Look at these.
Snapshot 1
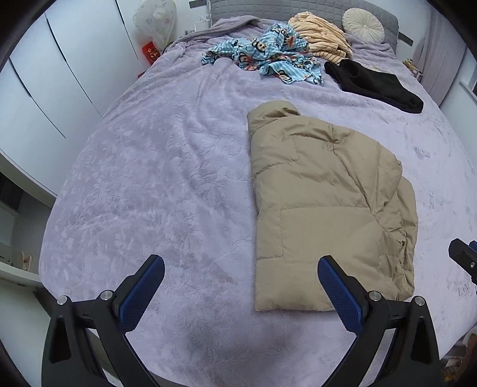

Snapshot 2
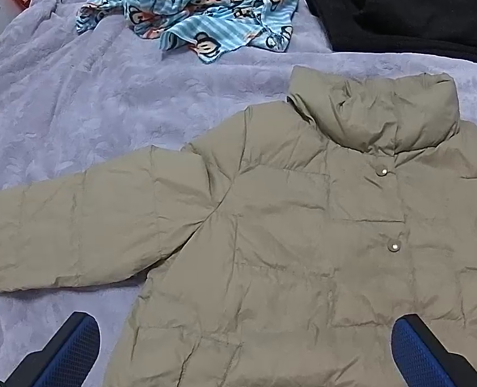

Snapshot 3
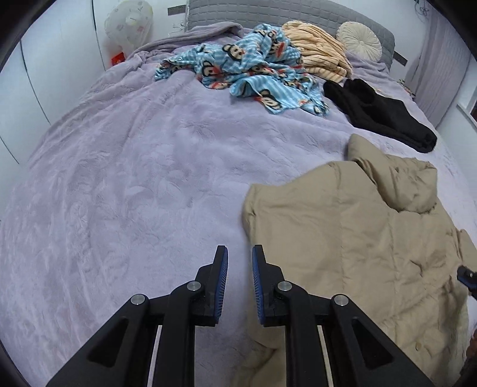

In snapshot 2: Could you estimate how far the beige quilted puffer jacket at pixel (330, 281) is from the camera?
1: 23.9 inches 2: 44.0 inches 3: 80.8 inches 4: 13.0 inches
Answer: 4
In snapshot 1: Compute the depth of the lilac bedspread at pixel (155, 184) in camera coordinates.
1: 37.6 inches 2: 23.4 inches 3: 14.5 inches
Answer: 3
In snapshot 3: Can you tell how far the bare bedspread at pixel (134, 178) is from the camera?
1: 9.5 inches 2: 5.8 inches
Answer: 1
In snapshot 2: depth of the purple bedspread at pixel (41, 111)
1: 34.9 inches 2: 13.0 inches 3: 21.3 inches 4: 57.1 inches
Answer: 3
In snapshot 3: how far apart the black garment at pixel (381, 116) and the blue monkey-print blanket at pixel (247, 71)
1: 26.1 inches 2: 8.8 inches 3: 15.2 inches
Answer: 3
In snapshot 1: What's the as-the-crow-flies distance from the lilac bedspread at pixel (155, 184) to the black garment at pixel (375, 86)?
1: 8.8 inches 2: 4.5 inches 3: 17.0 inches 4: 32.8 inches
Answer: 4
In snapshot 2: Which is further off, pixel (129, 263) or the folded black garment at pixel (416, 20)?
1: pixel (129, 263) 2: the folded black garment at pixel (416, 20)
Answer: 2
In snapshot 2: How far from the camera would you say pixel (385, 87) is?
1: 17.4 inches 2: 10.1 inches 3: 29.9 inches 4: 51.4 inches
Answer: 1
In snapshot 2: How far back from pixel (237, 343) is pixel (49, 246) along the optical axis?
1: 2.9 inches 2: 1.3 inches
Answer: 1
